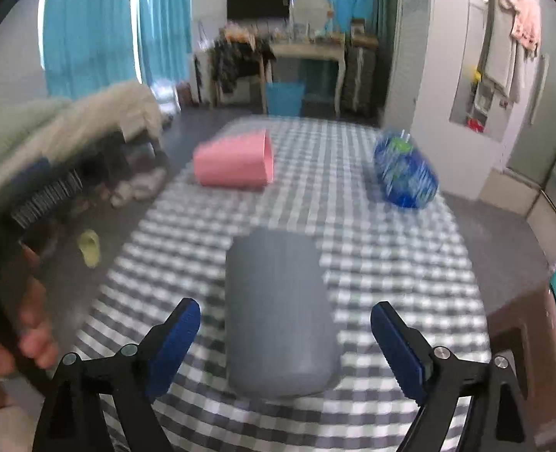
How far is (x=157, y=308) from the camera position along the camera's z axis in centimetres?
18.1

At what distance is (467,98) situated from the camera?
0.797 m

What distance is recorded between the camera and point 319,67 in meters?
2.048

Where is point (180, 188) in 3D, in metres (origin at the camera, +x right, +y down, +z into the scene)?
(-0.134, -0.052, 0.307)

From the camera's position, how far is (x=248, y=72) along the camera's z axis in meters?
1.532

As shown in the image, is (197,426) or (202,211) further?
(202,211)

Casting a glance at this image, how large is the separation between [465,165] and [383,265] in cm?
131.5

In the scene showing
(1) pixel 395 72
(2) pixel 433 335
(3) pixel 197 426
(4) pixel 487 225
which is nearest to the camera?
(3) pixel 197 426

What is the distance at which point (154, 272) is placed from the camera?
209mm

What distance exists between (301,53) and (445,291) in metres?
2.278

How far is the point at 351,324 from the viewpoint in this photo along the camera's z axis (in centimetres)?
17.1

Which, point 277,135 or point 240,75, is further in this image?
point 240,75

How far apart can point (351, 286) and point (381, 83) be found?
2332 millimetres

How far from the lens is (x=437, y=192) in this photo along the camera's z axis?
295mm

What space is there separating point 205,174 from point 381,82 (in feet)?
7.425

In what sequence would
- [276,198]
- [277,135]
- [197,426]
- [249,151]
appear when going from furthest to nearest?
1. [277,135]
2. [276,198]
3. [249,151]
4. [197,426]

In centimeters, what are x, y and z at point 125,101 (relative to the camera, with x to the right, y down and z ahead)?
(-93.1, -76.1, 107.9)

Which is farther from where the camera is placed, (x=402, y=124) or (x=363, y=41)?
(x=363, y=41)

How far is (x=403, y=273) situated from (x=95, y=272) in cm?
109.2

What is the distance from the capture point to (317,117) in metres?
1.954

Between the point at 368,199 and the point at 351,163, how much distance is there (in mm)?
91

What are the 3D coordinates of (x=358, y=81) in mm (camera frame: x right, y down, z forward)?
(718, -1334, 1799)

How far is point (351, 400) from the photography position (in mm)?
127
